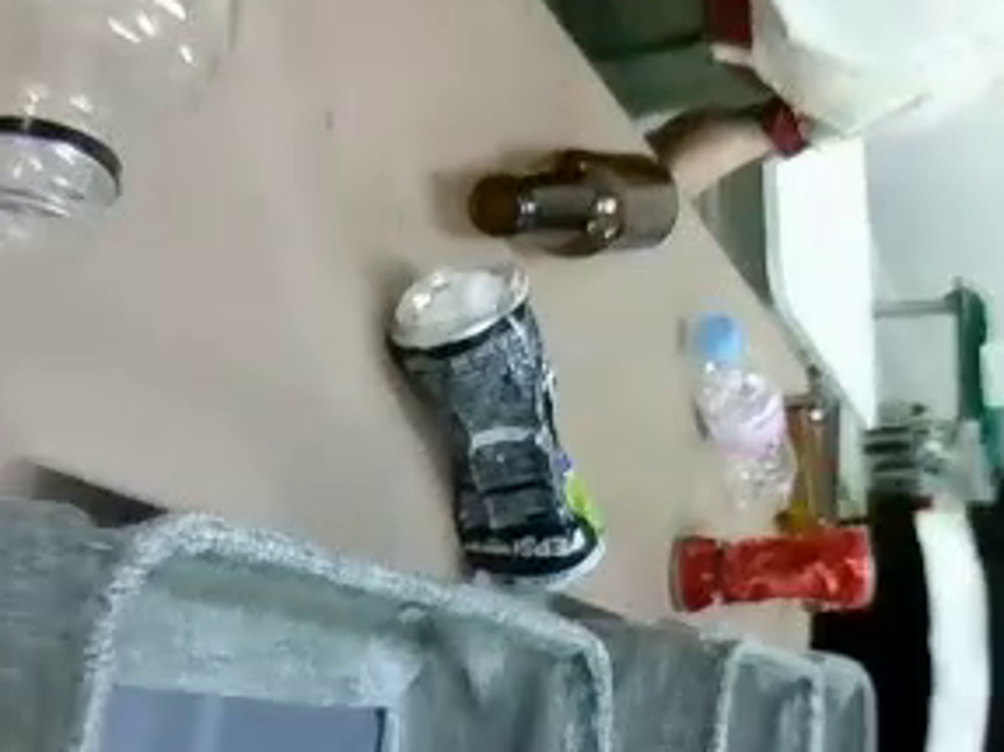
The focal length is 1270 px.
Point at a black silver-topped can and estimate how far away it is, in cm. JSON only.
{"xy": [467, 337], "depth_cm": 45.2}
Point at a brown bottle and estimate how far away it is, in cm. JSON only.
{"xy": [592, 197], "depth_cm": 55.7}
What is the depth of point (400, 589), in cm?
31.2
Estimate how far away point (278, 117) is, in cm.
41.4
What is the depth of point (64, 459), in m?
0.33
